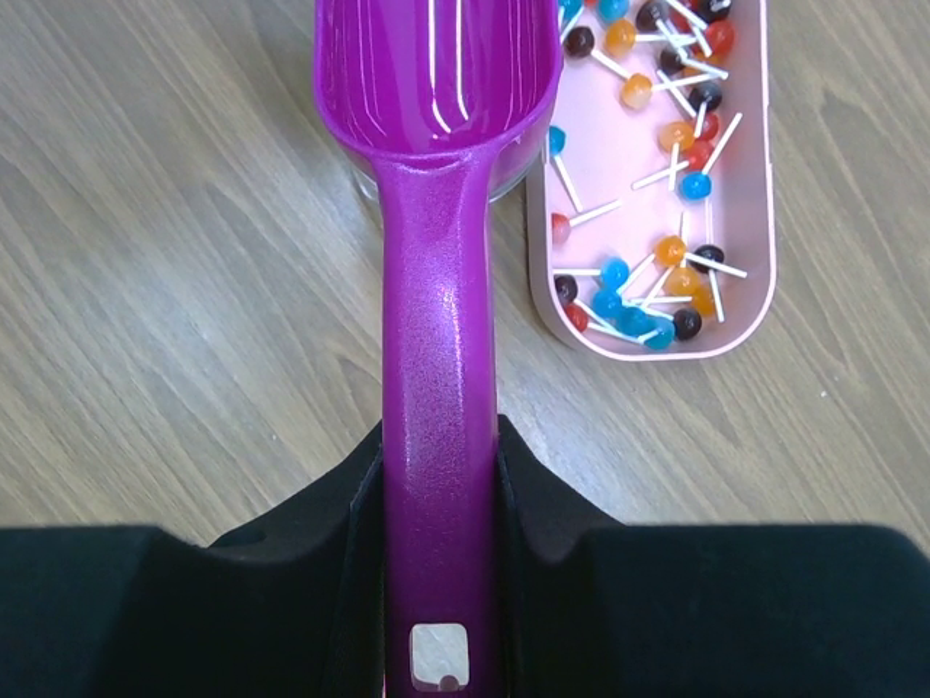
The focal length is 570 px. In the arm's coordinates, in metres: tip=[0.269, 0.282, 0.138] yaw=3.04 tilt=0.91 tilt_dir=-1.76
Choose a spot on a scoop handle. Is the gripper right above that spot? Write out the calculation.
Scoop handle: pixel (441, 399)
Where the gripper would land: (445, 427)
Error right in the picture ≈ -0.004 m
Error up in the picture ≈ 0.009 m
Picture right, in the arm's axes = (cos(yaw), sin(yaw)) = (cos(3.04), sin(3.04)) = (-0.995, 0.101)
Picture up, in the arm's axes = (-sin(yaw), cos(yaw)) = (-0.101, -0.995)
Move = error right × picture right + error up × picture up = -0.004 × (-0.995, 0.101) + 0.009 × (-0.101, -0.995) = (0.003, -0.009) m
Target = tip + move = (0.269, 0.282) + (0.003, -0.009) = (0.272, 0.273) m
Length of the move = √(0.003² + (-0.009)²) = 0.009 m
Lined up (within 0.02 m)? 0.009 < 0.02, so yes
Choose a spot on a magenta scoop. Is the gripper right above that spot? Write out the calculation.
Magenta scoop: pixel (438, 87)
Where the gripper would land: (445, 427)
Error right in the picture ≈ -0.002 m
Error up in the picture ≈ 0.090 m
Picture right, in the arm's axes = (cos(yaw), sin(yaw)) = (cos(3.04), sin(3.04)) = (-0.995, 0.101)
Picture up, in the arm's axes = (-sin(yaw), cos(yaw)) = (-0.101, -0.995)
Move = error right × picture right + error up × picture up = -0.002 × (-0.995, 0.101) + 0.090 × (-0.101, -0.995) = (-0.007, -0.090) m
Target = tip + move = (0.269, 0.282) + (-0.007, -0.090) = (0.262, 0.192) m
Length of the move = √((-0.007)² + (-0.090)²) = 0.090 m
Lined up (within 0.02 m)? 0.090 ≥ 0.02, so no
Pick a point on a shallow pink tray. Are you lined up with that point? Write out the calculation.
Shallow pink tray: pixel (612, 151)
Where the gripper would land: (445, 427)
Error right in the picture ≈ 0.090 m
Error up in the picture ≈ 0.120 m
Picture right, in the arm's axes = (cos(yaw), sin(yaw)) = (cos(3.04), sin(3.04)) = (-0.995, 0.101)
Picture up, in the arm's axes = (-sin(yaw), cos(yaw)) = (-0.101, -0.995)
Move = error right × picture right + error up × picture up = 0.090 × (-0.995, 0.101) + 0.120 × (-0.101, -0.995) = (-0.102, -0.110) m
Target = tip + move = (0.269, 0.282) + (-0.102, -0.110) = (0.167, 0.172) m
Length of the move = √((-0.102)² + (-0.110)²) = 0.150 m
Lined up (within 0.02 m)? 0.150 ≥ 0.02, so no
